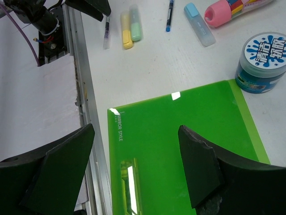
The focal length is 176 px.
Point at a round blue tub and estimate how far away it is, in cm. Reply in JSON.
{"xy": [263, 53], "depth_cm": 23.6}
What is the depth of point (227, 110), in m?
0.292
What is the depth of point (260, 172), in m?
0.048
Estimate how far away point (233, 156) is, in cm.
8.3
